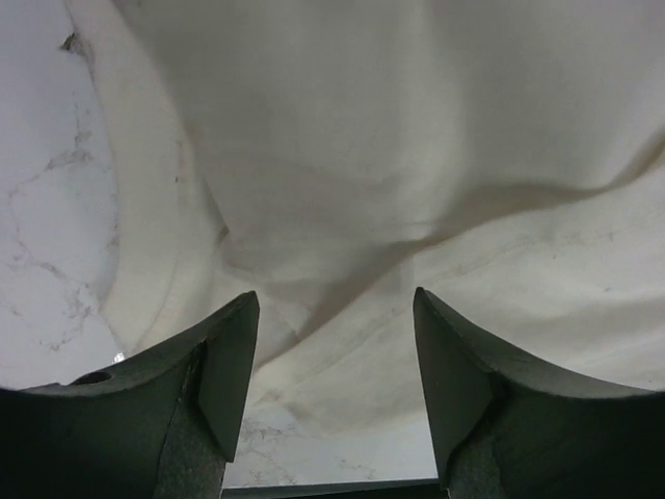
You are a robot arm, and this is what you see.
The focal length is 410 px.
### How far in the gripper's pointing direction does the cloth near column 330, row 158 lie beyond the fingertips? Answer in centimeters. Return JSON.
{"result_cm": 3.2}

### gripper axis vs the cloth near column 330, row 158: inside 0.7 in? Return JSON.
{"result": false}

